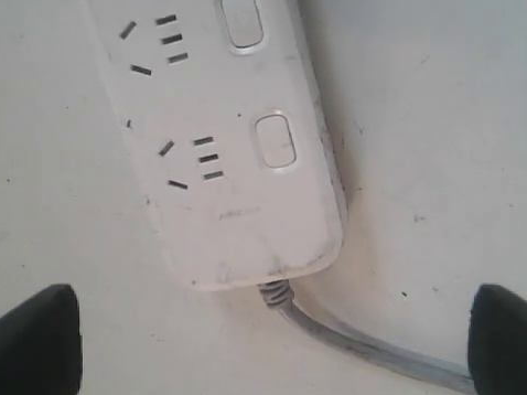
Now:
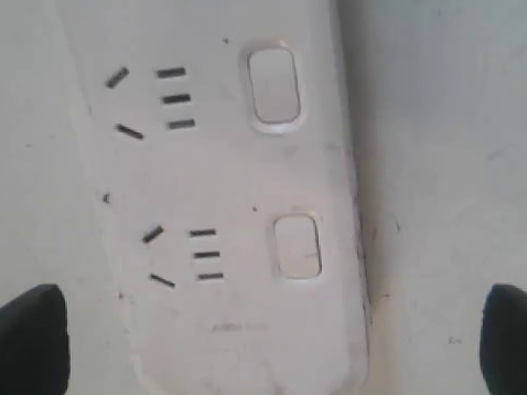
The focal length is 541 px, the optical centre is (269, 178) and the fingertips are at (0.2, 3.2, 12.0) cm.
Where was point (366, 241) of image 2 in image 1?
[336, 144]
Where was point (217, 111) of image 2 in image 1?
[203, 44]
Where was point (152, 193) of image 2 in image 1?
[162, 115]
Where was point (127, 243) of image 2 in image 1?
[148, 158]
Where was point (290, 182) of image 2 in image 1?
[263, 90]
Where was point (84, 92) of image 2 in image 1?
[104, 43]
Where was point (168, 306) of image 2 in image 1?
[184, 204]
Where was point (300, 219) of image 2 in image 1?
[275, 118]
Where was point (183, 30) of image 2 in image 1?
out of view
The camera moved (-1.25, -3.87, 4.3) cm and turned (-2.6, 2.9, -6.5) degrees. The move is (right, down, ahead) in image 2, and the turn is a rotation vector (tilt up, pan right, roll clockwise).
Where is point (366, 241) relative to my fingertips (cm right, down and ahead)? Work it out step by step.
Same point in image 1: (336, 144)
Lens distortion: small
With the camera's turn undone = (336, 144) rotated by (2.6, -2.9, 6.5) degrees = (313, 126)
Shift in y = 126 - 241 = -115 px
Pixels from centre = 126 - 178 = -52 px
Depth = (focal length · move down - pixels from centre · move ahead) / shift = (541 · (-3.87) - (-52) · 4.3) / (-115) = (-2093.67 - (-223.6)) / (-115) = -1870.07 / (-115) = 16.3 cm
Right of the camera = (x - centre x) · depth / focal length = (366 - 269) · 16.3 / 541 = 2.9 cm
Down from the camera = (y - centre y) · depth / focal length = (241 - 178) · 16.3 / 541 = 1.9 cm
From the fingertips = (right, down, depth) - fingertips = (2.9, 1.9, 16.3) - (0.2, 3.2, 12.0) = (2.7, -1.3, 4.3) cm
Between the fingers? no
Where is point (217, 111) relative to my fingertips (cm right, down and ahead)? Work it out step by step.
Same point in image 1: (203, 44)
Lens distortion: small
With the camera's turn undone = (203, 44) rotated by (2.6, -2.9, 6.5) degrees = (191, 8)
Shift in y = 8 - 111 = -103 px
Pixels from centre = 8 - 178 = -170 px
Depth = (focal length · move down - pixels from centre · move ahead) / shift = (541 · (-3.87) - (-170) · 4.3) / (-103) = (-2093.67 - (-731)) / (-103) = -1362.67 / (-103) = 13.2 cm
Right of the camera = (x - centre x) · depth / focal length = (217 - 269) · 13.2 / 541 = -1.3 cm
Down from the camera = (y - centre y) · depth / focal length = (111 - 178) · 13.2 / 541 = -1.6 cm
From the fingertips = (right, down, depth) - fingertips = (-1.3, -1.6, 13.2) - (0.2, 3.2, 12.0) = (-1.5, -4.8, 1.2) cm
Between the fingers? no
